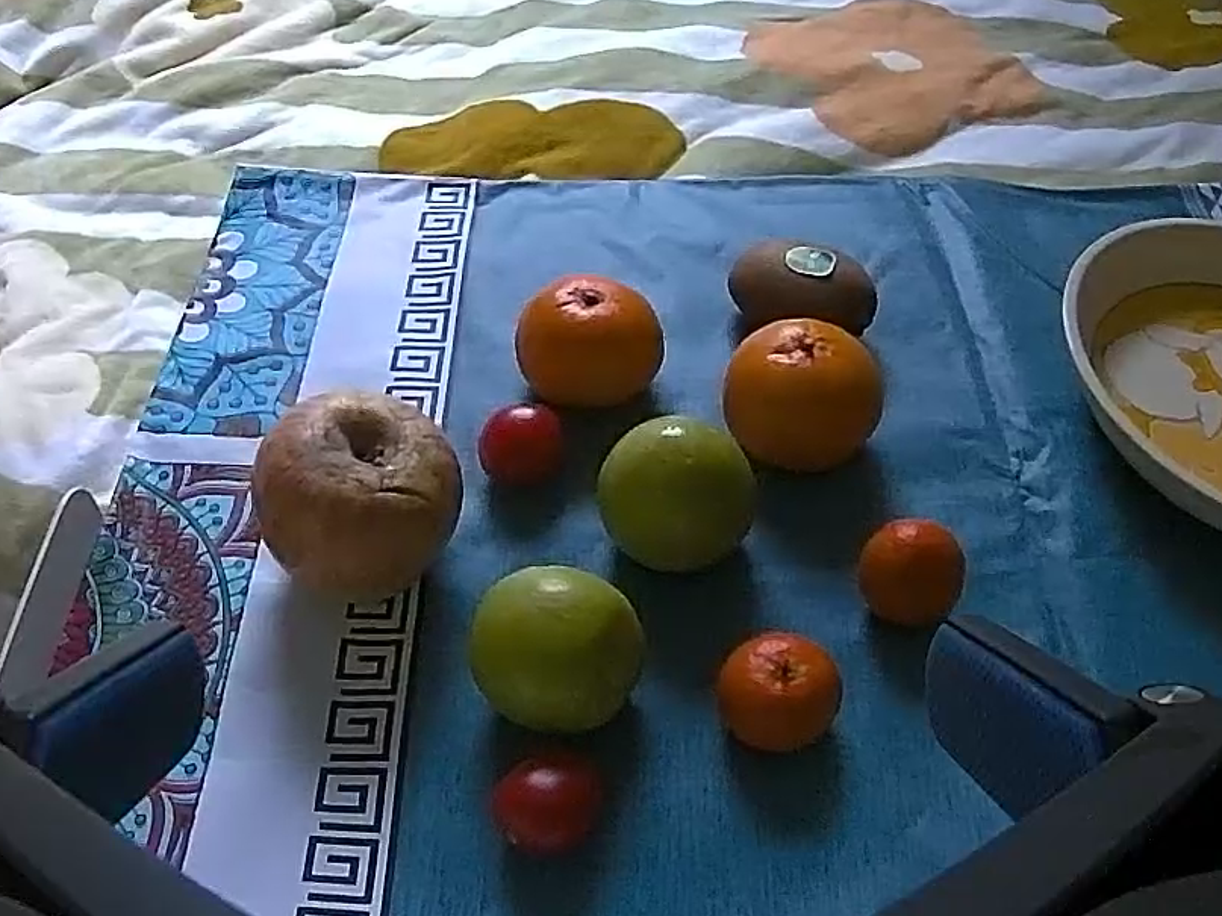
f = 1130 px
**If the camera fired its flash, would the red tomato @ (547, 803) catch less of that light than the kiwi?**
No

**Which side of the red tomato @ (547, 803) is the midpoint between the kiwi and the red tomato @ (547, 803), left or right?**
Right

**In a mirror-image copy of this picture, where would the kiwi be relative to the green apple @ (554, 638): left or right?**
Left

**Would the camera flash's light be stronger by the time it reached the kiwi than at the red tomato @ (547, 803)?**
No

